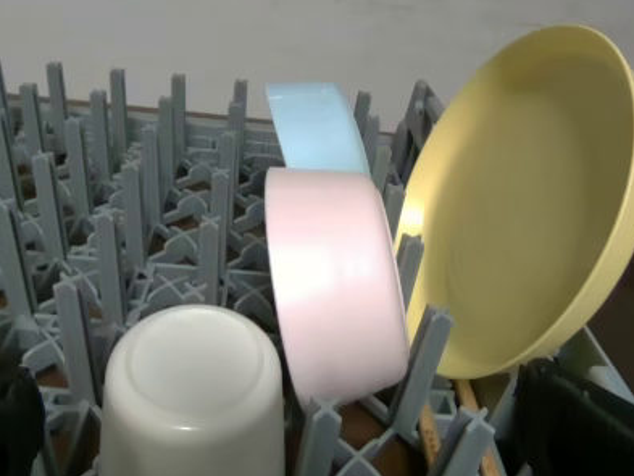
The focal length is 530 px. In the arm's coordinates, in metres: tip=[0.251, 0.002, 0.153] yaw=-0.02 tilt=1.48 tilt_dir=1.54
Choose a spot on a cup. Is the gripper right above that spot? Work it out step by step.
Cup: pixel (192, 397)
Where the gripper would land: below the image
Error right in the image: about -0.017 m
Error up in the image: about 0.042 m
Image right, in the arm's axes = (cos(yaw), sin(yaw)) = (cos(-0.02), sin(-0.02)) = (1.000, -0.020)
Image up, in the arm's axes = (-sin(yaw), cos(yaw)) = (0.020, 1.000)
Move = error right * image right + error up * image up = -0.017 * (1.000, -0.020) + 0.042 * (0.020, 1.000) = (-0.016, 0.042) m
Goal = tip + move = (0.251, 0.002) + (-0.016, 0.042) = (0.235, 0.044) m
Distance to move = sqrt((-0.016)^2 + 0.042^2) = 0.045 m
Lined up (within 0.02 m)? 0.045 >= 0.02, so no
